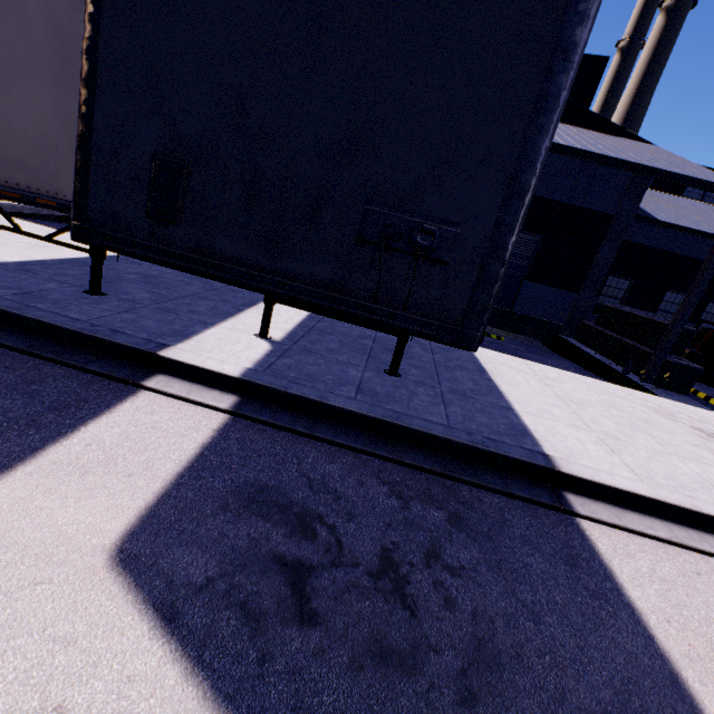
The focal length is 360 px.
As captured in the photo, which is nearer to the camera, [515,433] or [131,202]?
[131,202]

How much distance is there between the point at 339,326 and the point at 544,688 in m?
6.33

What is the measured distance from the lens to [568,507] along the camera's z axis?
12.8 feet

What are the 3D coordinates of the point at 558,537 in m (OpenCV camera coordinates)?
(1.97, 1.76, 3.50)

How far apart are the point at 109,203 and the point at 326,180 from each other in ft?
4.31

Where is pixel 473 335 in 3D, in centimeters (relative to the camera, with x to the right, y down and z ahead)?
(68, -13, 208)

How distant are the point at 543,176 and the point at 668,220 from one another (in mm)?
5732

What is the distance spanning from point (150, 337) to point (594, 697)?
550cm

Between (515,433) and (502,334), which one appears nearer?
(515,433)

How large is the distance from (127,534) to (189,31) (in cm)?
305

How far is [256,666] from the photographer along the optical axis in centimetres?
191

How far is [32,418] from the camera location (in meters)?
3.22

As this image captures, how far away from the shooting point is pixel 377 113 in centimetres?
188

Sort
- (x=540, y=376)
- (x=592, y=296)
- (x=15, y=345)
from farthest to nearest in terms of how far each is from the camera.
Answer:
(x=592, y=296) → (x=540, y=376) → (x=15, y=345)

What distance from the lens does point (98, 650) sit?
181 centimetres

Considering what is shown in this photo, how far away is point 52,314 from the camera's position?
15.3ft

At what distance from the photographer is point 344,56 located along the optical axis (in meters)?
1.83

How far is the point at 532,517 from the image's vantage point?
12.1 ft

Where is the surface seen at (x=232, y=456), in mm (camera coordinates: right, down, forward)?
(-1187, 953, 3406)

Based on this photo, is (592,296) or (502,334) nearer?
(592,296)

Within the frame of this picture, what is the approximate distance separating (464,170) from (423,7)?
2.56 ft

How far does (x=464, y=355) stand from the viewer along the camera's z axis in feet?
26.4

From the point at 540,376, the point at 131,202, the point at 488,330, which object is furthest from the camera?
the point at 488,330
